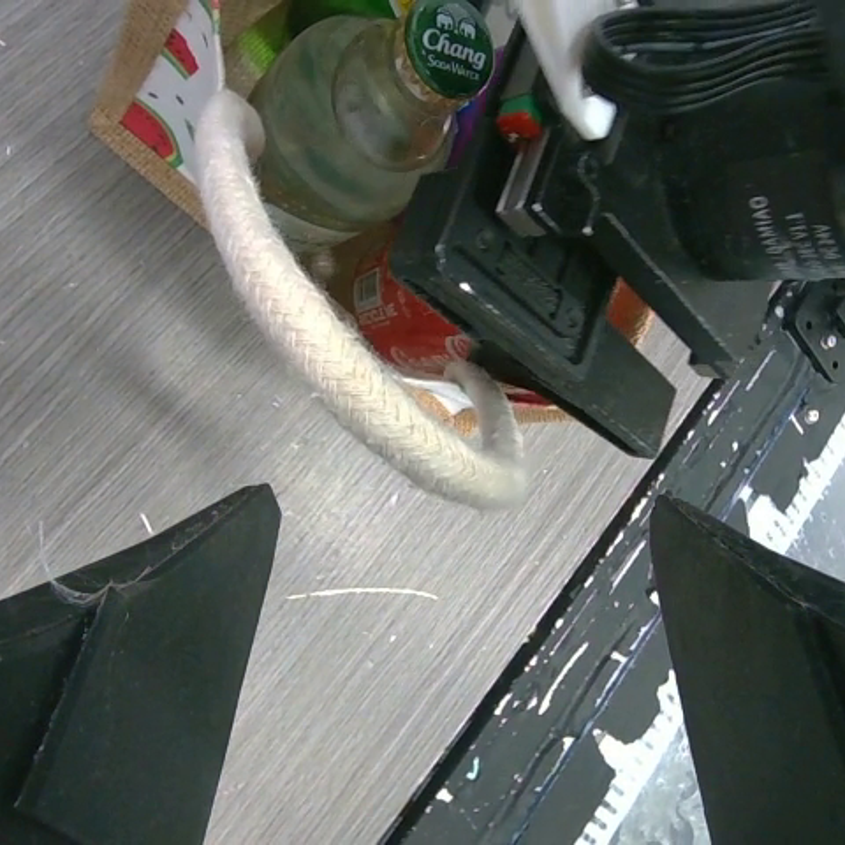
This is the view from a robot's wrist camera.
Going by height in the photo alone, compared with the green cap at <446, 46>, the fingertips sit lower.
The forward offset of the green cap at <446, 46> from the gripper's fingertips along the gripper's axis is 10.5 cm.
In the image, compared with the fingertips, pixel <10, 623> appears lower.
